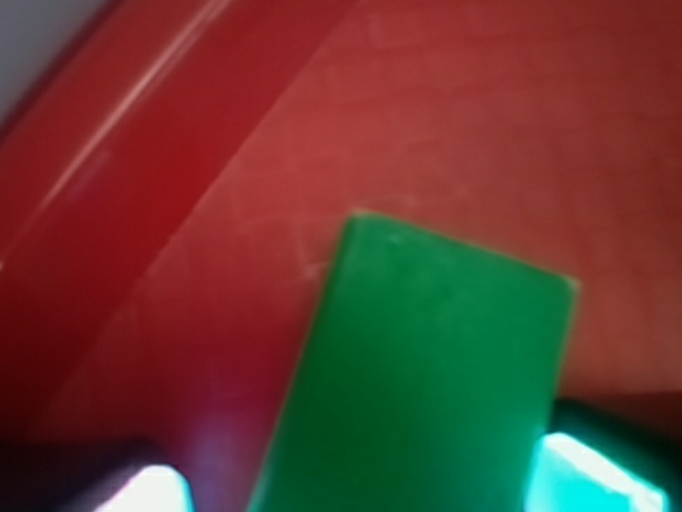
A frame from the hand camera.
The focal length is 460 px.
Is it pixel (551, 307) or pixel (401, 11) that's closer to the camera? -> Pixel (551, 307).
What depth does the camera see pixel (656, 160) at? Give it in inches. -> 3.8 in.
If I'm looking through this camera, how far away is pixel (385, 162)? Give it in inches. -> 3.7 in.
